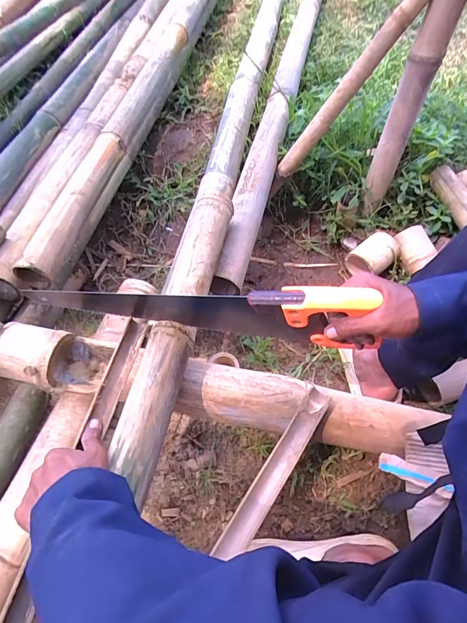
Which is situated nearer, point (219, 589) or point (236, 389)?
point (219, 589)

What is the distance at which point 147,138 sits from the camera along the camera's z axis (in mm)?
974

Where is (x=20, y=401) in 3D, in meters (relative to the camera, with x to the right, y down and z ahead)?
(-0.360, 0.152, 0.599)

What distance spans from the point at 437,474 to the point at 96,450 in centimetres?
45.7

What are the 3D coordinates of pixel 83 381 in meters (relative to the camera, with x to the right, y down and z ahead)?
(-0.251, 0.117, 0.594)

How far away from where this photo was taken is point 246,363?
0.716 metres

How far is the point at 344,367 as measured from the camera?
2.292 ft

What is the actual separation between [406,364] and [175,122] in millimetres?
899

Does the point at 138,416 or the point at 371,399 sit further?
the point at 371,399

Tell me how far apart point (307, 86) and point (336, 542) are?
3.515 feet

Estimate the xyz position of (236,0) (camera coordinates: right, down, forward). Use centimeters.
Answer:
(1.0, -111.4, 127.0)

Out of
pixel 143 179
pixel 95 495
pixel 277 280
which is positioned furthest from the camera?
pixel 143 179

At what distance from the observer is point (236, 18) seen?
4.013 ft

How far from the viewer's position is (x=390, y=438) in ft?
1.862

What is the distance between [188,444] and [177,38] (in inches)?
42.44

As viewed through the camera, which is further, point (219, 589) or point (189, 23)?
point (189, 23)

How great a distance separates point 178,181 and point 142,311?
22.77 inches

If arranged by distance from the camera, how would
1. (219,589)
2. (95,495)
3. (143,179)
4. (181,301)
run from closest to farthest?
(219,589), (95,495), (181,301), (143,179)

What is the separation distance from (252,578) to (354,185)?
857 millimetres

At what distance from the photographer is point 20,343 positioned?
0.541 m

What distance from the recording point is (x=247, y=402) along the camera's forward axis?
0.549m

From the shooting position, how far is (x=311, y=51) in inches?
42.33

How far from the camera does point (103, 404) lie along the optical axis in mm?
473
